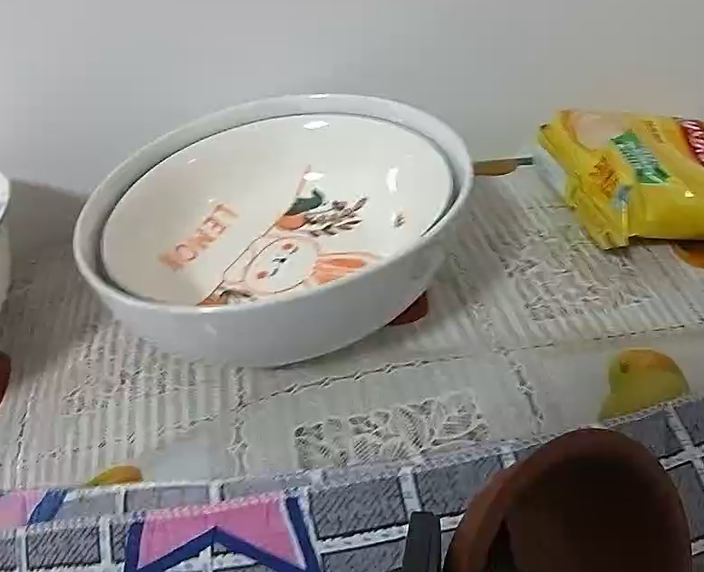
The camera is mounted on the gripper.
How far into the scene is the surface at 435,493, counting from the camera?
201 mm
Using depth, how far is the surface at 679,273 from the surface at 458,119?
185 mm
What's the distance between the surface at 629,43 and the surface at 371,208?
241 mm
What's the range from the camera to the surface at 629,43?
360 mm
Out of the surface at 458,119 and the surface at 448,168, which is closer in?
The surface at 448,168
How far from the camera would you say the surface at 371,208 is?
324 mm
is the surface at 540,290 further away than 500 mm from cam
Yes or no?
No
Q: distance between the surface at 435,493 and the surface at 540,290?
136 mm
